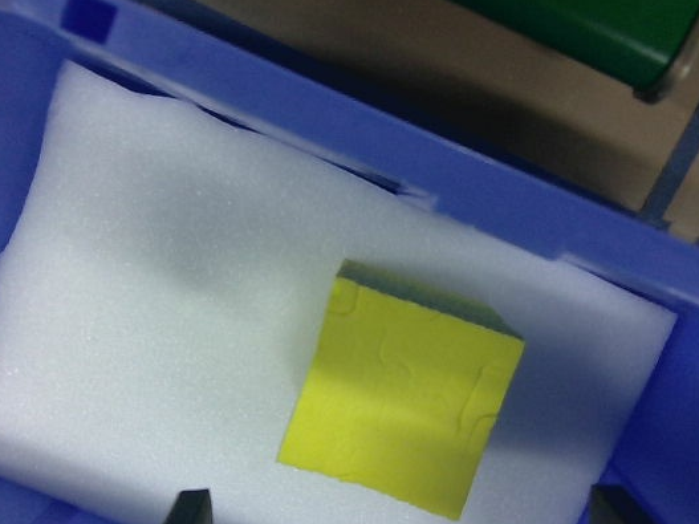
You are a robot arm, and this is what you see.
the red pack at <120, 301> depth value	Not found
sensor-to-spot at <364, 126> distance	5.2 inches
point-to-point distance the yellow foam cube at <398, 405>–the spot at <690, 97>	7.1 inches
